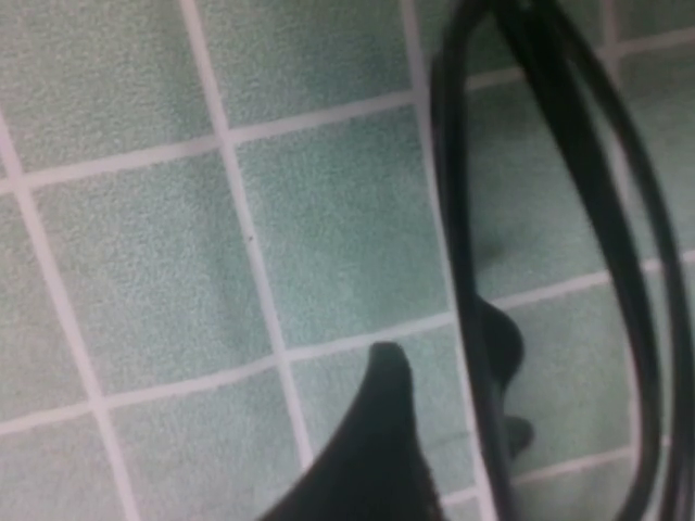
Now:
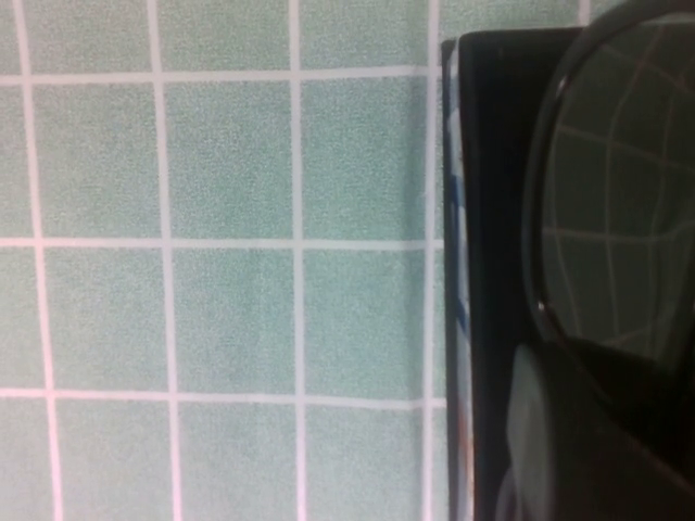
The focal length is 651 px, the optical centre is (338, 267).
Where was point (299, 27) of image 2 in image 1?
out of view
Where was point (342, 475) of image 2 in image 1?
out of view
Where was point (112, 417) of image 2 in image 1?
out of view
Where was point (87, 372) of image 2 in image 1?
out of view
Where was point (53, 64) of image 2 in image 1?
out of view
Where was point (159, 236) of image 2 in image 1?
out of view
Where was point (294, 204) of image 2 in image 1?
out of view
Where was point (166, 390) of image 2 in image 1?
out of view
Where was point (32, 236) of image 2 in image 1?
out of view
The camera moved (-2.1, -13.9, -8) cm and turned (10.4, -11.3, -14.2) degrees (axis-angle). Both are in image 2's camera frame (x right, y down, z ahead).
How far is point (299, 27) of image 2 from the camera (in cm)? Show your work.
Match in image 1: out of view, so can't triangulate
Depth ≈ 18.6 cm
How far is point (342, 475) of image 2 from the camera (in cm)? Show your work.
Match in image 1: out of view, so can't triangulate
Depth ≈ 20.3 cm
